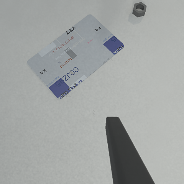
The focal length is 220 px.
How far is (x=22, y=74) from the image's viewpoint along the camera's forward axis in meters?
0.217

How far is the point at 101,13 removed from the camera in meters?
0.238

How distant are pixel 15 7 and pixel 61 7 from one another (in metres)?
0.052

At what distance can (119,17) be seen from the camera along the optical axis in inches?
9.29

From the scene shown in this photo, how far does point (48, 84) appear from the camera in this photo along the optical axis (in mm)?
212

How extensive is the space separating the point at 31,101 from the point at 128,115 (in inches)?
3.61

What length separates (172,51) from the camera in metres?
0.222

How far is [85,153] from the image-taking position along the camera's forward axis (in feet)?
0.630

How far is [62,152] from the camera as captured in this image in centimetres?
19.2

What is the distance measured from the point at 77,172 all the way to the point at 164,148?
0.077m

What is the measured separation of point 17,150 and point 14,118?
29mm

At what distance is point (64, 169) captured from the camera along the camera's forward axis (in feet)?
0.616

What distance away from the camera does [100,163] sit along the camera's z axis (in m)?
0.189

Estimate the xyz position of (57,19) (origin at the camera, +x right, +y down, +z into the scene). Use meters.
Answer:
(-0.038, -0.079, 0.237)

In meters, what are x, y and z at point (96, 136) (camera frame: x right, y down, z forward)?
(0.004, 0.039, 0.196)

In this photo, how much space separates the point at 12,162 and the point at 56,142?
1.65 inches

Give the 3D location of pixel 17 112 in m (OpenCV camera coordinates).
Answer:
(-0.069, 0.019, 0.205)
